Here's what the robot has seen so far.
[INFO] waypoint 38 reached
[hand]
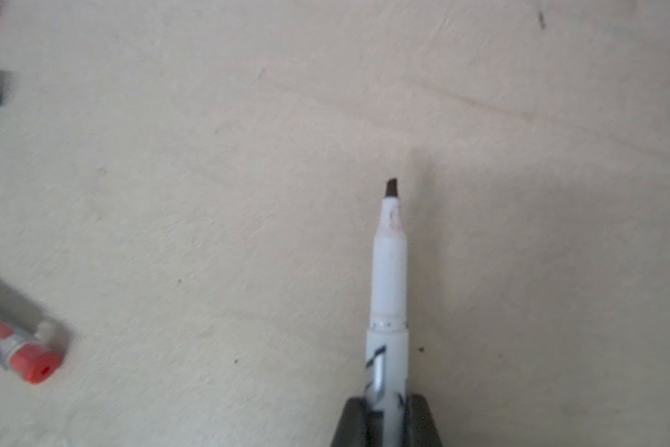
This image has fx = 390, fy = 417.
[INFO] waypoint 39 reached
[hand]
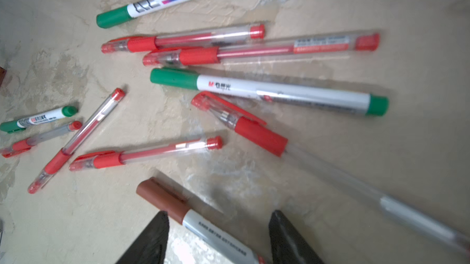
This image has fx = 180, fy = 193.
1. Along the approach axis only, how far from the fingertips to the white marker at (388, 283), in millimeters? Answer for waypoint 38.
11mm
